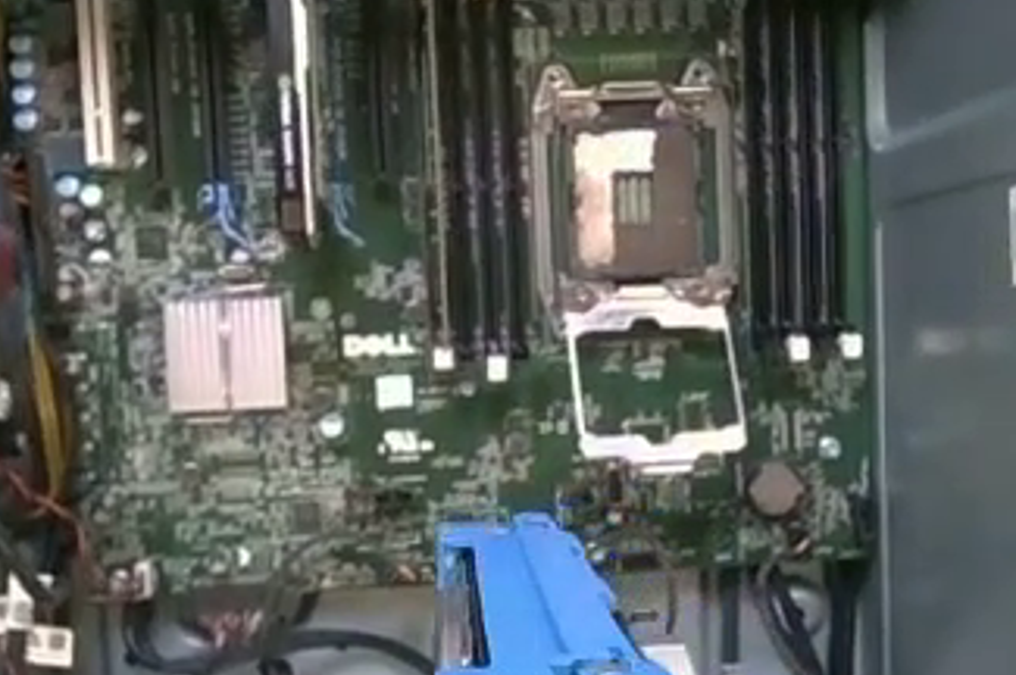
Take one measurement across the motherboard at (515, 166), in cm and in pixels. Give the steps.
Actual span ≈ 30.8 cm
Edges: (38, 190), (856, 149)
Apparent span = √((856 - 38)² + (190 - 149)²) = 819 px
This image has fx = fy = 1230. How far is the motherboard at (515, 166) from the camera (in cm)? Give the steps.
Distance from the camera = focal length · actual span / apparent span = 1230 · 30.8 / 819 = 46.3 cm
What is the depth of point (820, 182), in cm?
46.9
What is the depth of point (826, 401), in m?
0.48
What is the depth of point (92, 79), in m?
0.44
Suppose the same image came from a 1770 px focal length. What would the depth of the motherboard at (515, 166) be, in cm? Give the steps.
Distance from the camera = focal length · actual span / apparent span = 1770 · 30.8 / 819 = 66.6 cm
